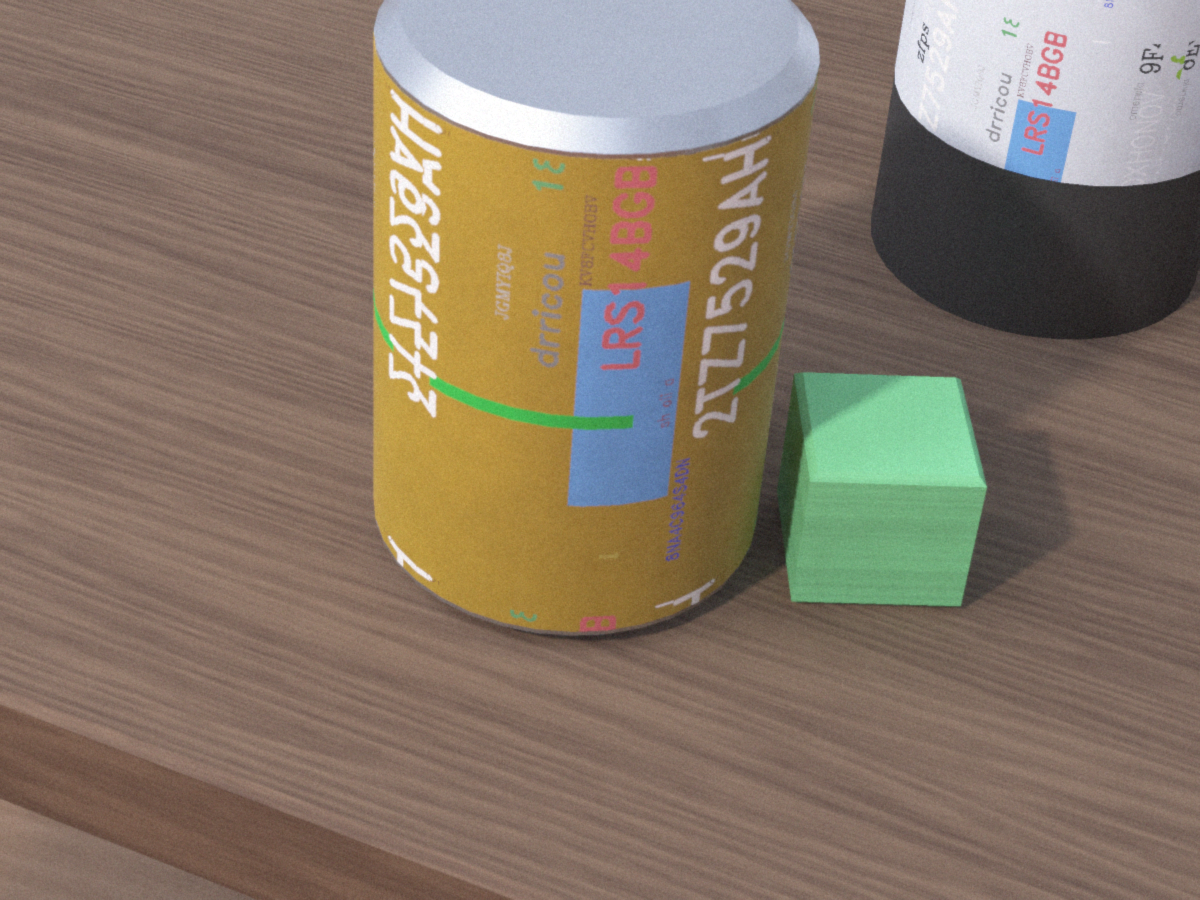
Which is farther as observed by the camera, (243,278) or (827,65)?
(827,65)

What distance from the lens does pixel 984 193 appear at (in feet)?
1.593

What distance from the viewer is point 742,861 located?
1.245ft

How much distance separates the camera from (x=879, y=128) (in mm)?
567

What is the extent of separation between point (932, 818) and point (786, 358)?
0.131 metres

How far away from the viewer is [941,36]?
1.564 feet

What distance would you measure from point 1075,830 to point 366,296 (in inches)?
7.78

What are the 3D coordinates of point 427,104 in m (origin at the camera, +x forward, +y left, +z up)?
(0.357, 0.027, 0.054)

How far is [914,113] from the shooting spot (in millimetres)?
493

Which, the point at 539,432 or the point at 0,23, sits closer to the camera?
the point at 539,432

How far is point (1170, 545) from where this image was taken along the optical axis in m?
0.450

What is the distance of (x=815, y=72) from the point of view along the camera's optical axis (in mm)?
372

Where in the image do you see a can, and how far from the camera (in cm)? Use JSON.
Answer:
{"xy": [580, 295], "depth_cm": 36.6}

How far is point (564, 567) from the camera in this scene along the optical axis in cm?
40.3

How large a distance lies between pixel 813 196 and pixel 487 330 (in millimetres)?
185

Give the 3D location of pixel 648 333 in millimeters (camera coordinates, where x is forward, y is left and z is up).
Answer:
(372, -8, 19)

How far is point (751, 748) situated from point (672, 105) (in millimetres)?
117
